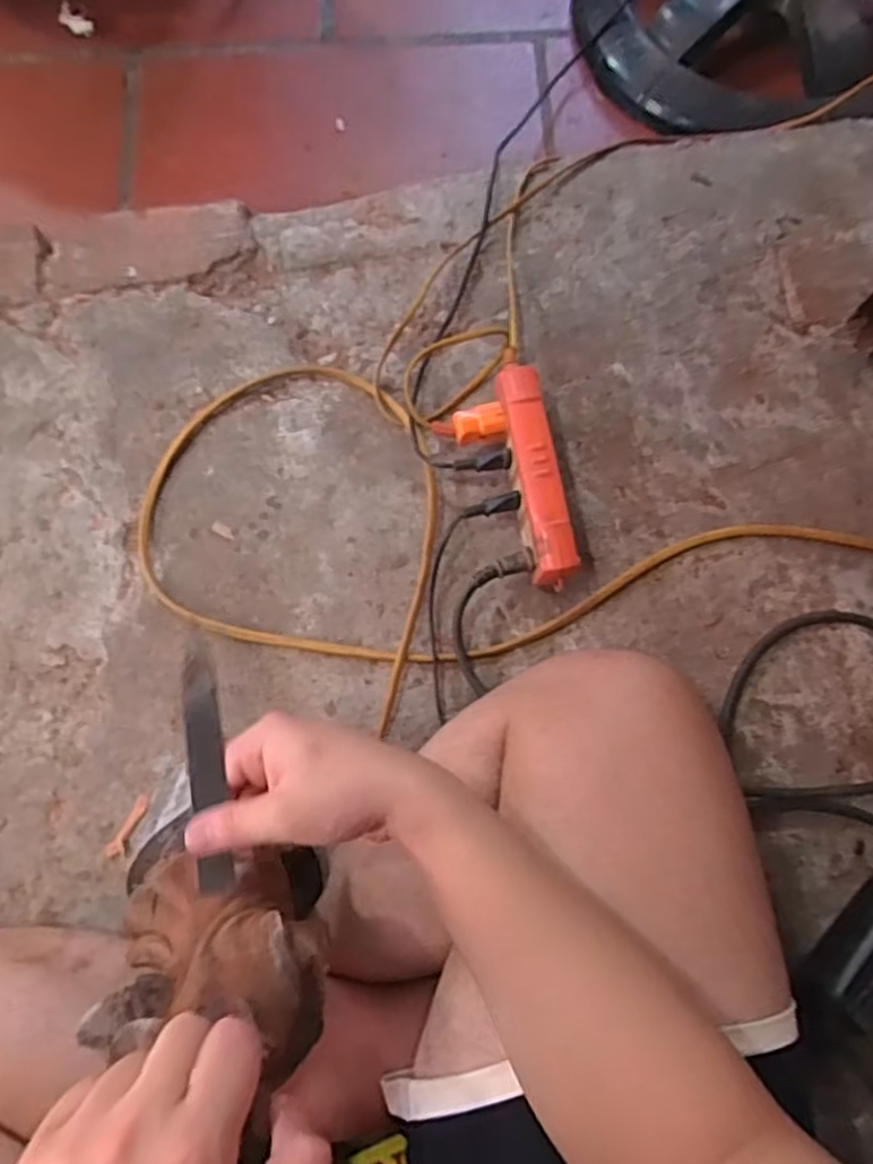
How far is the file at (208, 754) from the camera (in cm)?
40.6
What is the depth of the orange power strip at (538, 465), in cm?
66.7
